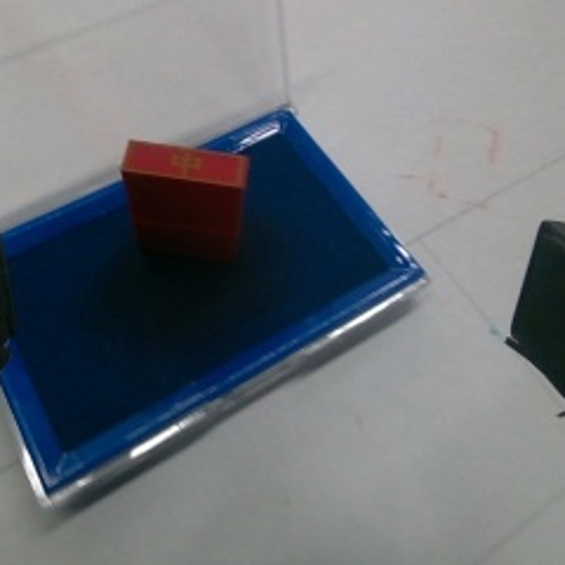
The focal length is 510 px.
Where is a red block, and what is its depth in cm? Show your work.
Position in the image: (184, 201)
Opposite edges: (127, 193), (241, 210)
Span in pixels = √((241 - 127)² + (210 - 193)²) = 115 px
Real span ≈ 3.3 cm
Depth = focal length × real span / span in pixels = 510 × 3.3 / 115 = 14.6 cm
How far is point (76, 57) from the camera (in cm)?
22.6
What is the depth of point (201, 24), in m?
0.24
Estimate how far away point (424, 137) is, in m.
0.21
